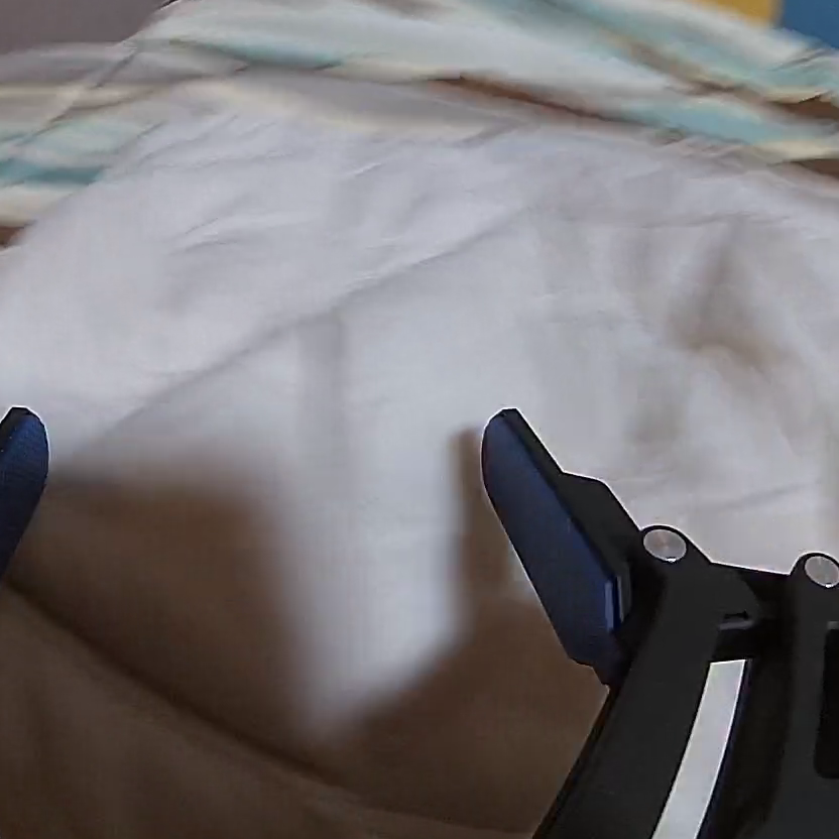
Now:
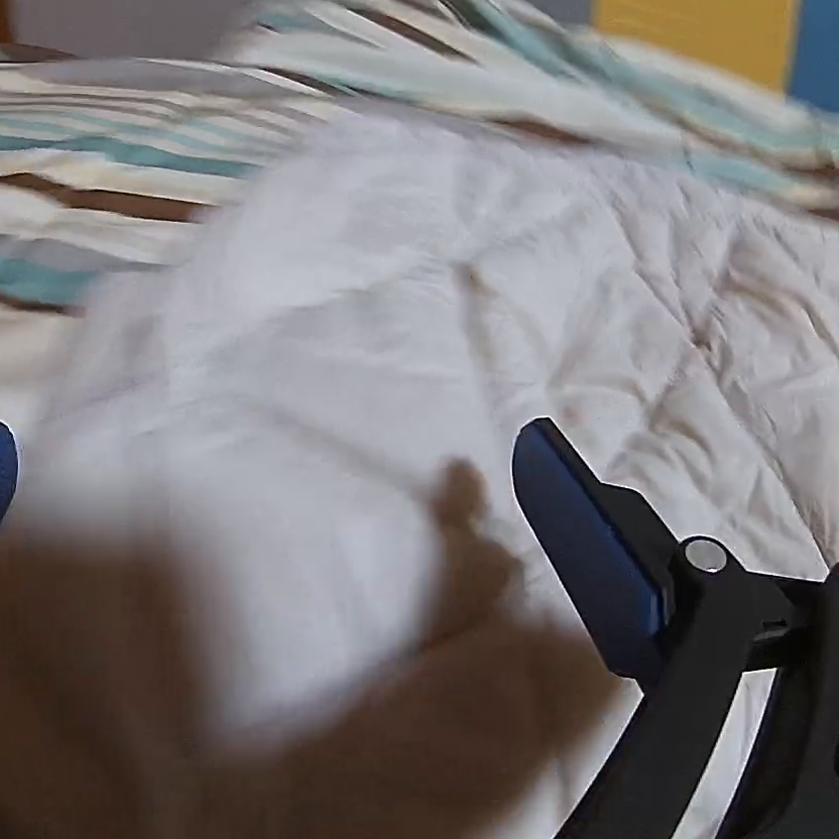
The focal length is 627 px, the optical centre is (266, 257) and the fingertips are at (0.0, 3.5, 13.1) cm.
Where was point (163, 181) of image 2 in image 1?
[19, 201]
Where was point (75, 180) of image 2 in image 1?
out of view
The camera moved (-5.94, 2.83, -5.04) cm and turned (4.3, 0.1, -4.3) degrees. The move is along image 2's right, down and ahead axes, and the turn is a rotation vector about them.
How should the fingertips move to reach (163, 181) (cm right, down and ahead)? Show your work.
Match in image 1: (19, 201)
Lens distortion: small
Without the rotation = (19, 201) rotated by (-4.3, -0.1, 4.3) degrees = (22, 230)
Parallax in x = 22 − 163 = -141 px
Pixels from centre = 22 − 266 = -244 px
Depth = (focal length × move right − pixels from centre × move ahead) / parallax = (627 × (-5.94) − (-244) × (-5.04)) / (-141) = (-3724.38 − 1229.76) / (-141) = -4954.14 / (-141) = 35.1 cm
Right of the camera = (x − centre x) × depth / focal length = (163 − 266) × 35.1 / 627 = -5.8 cm
Down from the camera = (y − centre y) × depth / focal length = (181 − 257) × 35.1 / 627 = -4.3 cm
Offset = (right, down, depth) − fingertips = (-5.8, -4.3, 35.1) − (0.0, 3.5, 13.1) = (-5.8, -7.8, 22.0) cm
Would closing now pinch that exact spot? no
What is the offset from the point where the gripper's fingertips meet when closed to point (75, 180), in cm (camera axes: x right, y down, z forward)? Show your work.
Match in image 1: out of view, so can't triangulate
Estimated depth ≈ 36.1 cm
Right of the camera ≈ -11.5 cm
Down from the camera ≈ -4.6 cm
Offset = (right, down, depth) − fingertips = (-11.5, -4.6, 36.1) − (0.0, 3.5, 13.1) = (-11.5, -8.1, 23.0) cm
Would closing now pinch that exact spot? no
